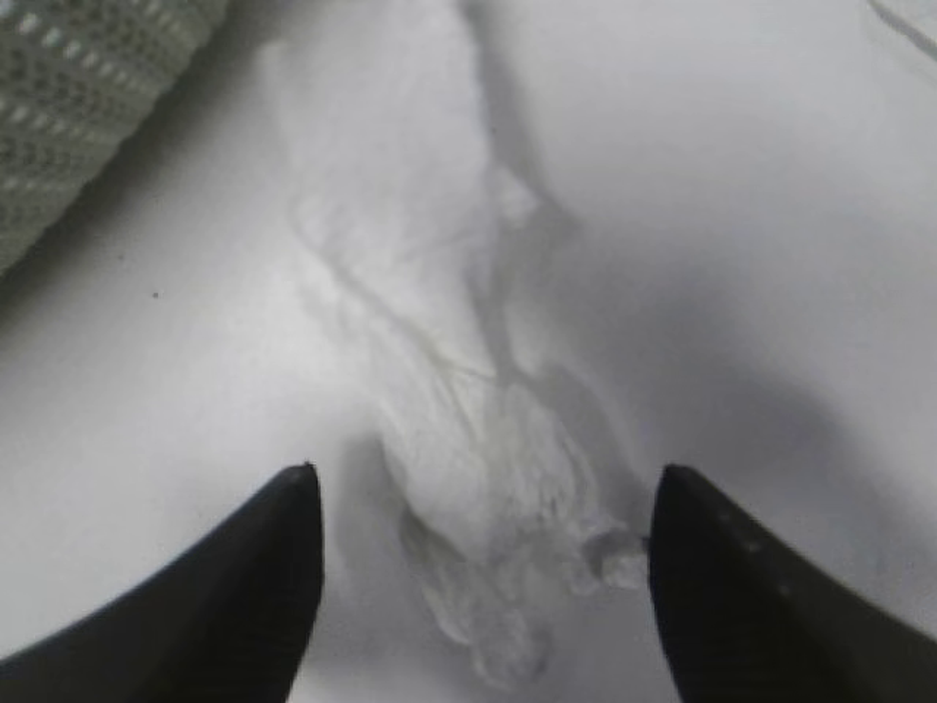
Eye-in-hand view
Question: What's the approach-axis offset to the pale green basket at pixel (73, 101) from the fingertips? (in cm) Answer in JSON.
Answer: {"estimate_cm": 0.8}

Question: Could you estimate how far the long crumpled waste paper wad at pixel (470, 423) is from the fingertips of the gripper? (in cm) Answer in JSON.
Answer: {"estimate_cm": 2.0}

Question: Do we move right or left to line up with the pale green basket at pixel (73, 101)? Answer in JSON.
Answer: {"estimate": "left"}

